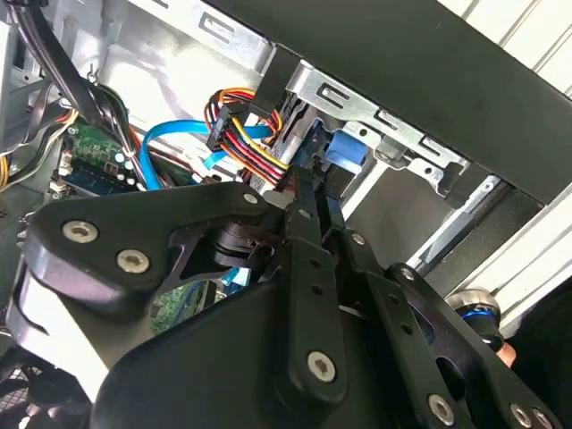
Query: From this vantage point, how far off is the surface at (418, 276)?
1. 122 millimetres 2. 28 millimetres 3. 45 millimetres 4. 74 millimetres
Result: 1. 122 millimetres
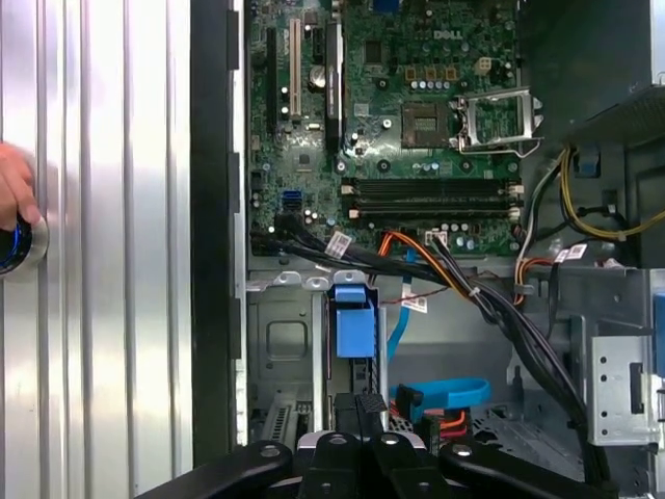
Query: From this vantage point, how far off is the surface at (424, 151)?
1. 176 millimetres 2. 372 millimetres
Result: 2. 372 millimetres
